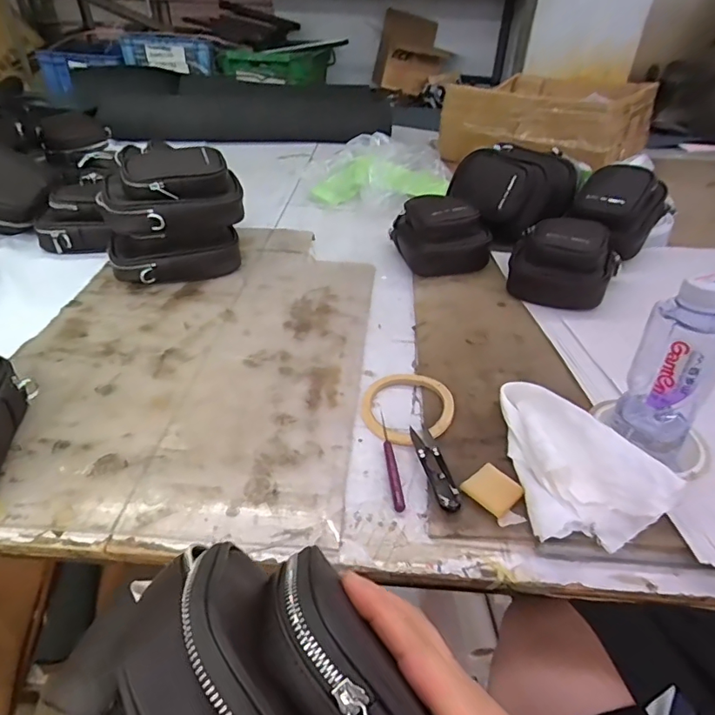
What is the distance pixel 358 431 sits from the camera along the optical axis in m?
0.473

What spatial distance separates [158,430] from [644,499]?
41.4 centimetres

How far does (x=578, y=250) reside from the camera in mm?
598

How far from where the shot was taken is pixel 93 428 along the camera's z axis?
45.4 cm

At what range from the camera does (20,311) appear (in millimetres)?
610

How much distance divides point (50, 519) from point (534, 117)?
3.439ft

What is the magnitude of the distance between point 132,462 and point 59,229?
1.568 ft

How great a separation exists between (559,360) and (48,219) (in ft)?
2.497

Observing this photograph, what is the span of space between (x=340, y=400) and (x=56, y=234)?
53.1 centimetres

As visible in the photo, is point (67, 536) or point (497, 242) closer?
point (67, 536)

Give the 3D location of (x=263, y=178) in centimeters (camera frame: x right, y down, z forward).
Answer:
(-20.4, -38.7, 104.6)

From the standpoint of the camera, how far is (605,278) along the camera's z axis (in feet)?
2.014

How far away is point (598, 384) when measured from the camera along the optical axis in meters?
0.518

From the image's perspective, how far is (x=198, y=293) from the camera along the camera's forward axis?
66.1cm

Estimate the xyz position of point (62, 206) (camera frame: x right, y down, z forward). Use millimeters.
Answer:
(-444, -227, 727)

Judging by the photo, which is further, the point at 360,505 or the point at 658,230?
the point at 658,230

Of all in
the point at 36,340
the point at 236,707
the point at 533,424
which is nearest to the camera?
the point at 236,707

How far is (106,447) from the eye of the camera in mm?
436

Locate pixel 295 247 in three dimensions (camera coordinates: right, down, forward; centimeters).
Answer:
(-10.2, -18.0, 79.1)

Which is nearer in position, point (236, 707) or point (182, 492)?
point (236, 707)

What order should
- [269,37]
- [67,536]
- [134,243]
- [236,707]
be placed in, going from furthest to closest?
[269,37] > [134,243] > [67,536] > [236,707]

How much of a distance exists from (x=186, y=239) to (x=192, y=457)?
0.357 m

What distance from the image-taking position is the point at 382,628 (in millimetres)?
231
